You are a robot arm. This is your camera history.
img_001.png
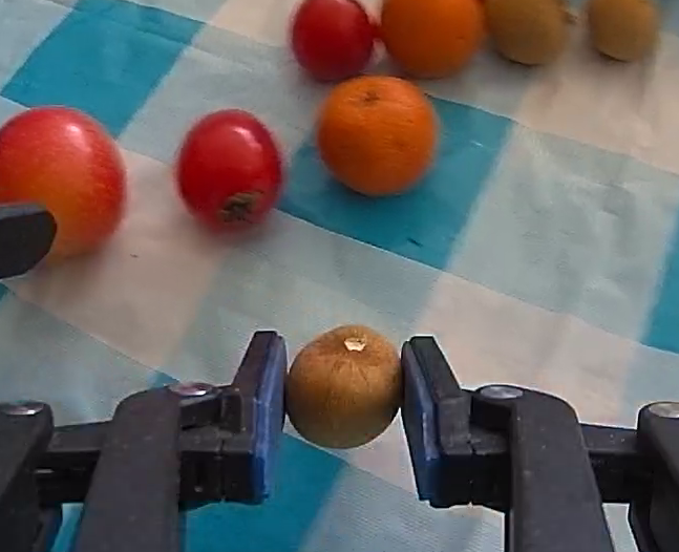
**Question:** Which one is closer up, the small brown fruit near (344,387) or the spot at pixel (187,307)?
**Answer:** The small brown fruit near (344,387).

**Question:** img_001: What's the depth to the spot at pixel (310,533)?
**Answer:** About 18.1 cm.

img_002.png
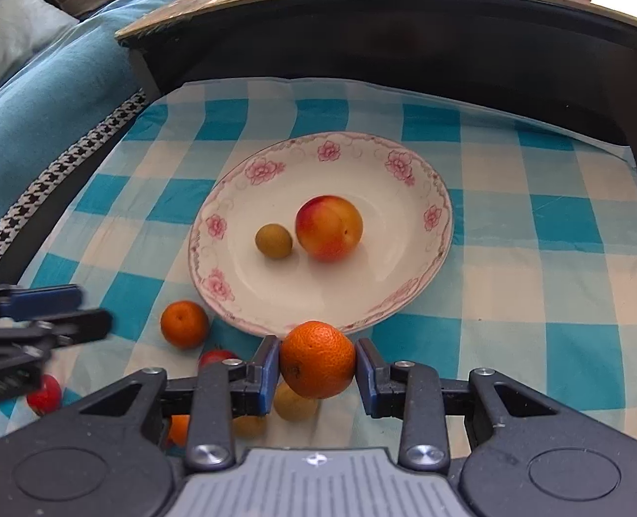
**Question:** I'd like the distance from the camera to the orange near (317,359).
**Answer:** About 12.6 cm.

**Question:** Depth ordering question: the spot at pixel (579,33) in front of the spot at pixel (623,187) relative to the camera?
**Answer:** Yes.

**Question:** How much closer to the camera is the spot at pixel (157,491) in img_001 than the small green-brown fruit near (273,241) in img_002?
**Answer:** 18.1 cm.

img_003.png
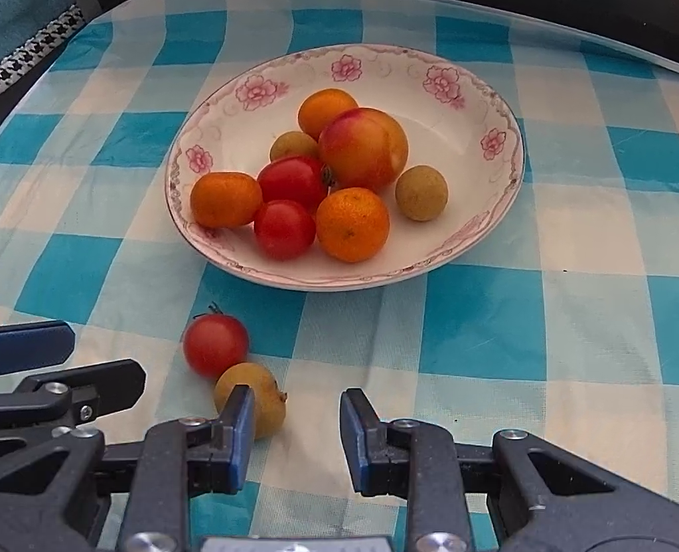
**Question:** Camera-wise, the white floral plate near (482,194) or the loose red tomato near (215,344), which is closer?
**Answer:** The loose red tomato.

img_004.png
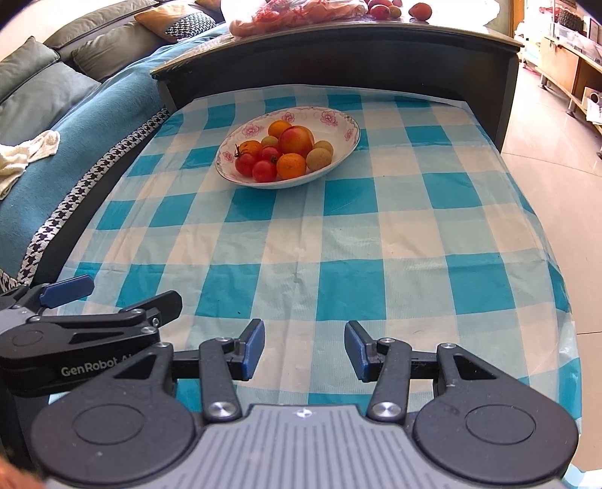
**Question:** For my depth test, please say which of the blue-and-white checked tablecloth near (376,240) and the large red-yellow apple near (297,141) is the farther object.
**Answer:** The large red-yellow apple.

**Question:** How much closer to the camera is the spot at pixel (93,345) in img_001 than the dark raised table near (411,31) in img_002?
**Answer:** 5.9 cm.

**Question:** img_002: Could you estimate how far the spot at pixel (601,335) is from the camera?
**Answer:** About 18.2 cm.

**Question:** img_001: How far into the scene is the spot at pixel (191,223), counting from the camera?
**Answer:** About 22.5 cm.

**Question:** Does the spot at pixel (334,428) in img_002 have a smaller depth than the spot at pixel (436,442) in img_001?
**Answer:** No.

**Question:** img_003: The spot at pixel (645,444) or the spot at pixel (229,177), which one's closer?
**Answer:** The spot at pixel (645,444).

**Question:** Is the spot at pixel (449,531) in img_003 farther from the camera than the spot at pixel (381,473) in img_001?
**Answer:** No.

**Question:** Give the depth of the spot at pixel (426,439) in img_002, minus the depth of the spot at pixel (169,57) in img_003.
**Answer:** -30.2 cm.

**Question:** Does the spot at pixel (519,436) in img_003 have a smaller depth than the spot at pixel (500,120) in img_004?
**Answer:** Yes.

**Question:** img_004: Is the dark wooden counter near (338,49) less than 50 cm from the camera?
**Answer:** Yes.

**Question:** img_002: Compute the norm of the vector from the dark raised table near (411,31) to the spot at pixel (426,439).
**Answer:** About 31.6 cm.

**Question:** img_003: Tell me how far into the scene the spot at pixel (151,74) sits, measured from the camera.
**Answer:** About 35.5 cm.

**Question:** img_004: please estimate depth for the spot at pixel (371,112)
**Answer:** About 38.9 cm.

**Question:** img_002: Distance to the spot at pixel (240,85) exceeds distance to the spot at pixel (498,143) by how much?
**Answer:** About 7.4 cm.

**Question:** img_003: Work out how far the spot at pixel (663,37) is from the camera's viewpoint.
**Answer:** About 28.2 cm.

